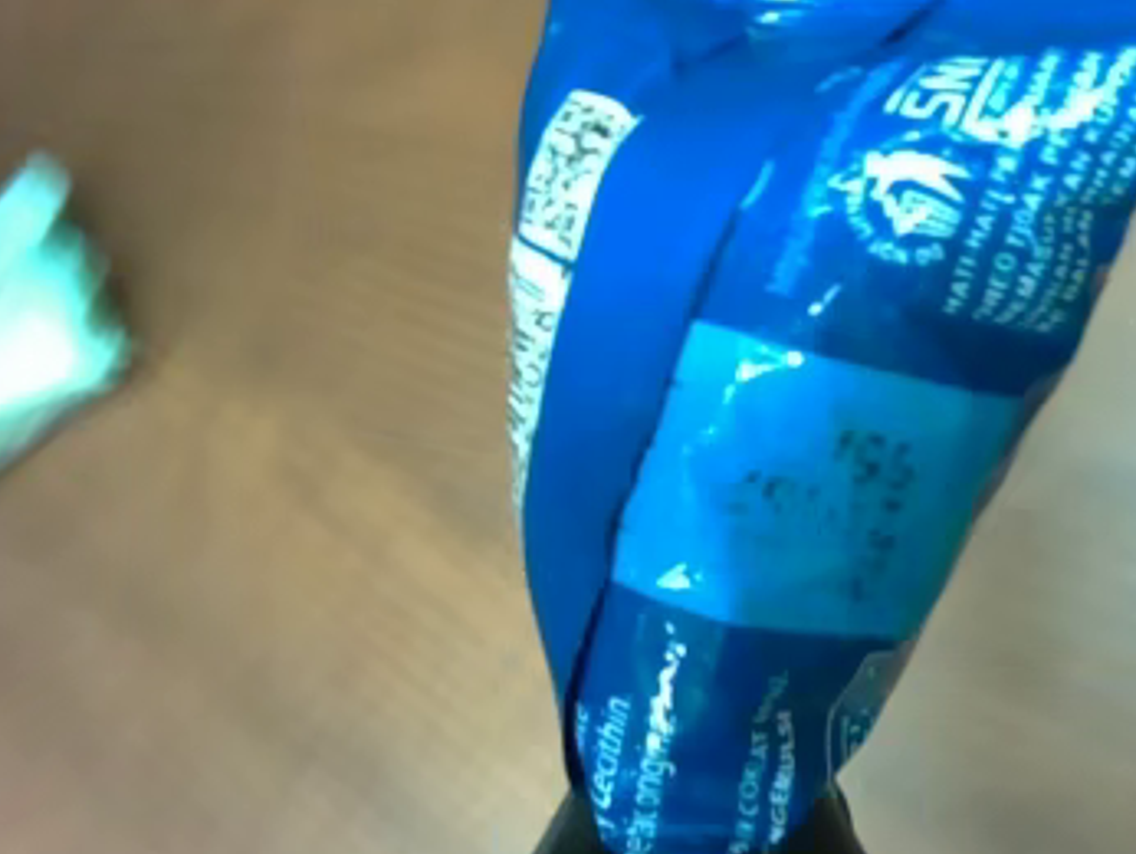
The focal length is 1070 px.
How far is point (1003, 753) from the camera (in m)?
0.257
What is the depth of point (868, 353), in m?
0.058
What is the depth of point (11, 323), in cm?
32.8
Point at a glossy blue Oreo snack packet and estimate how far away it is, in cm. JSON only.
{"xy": [858, 100], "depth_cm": 5.7}
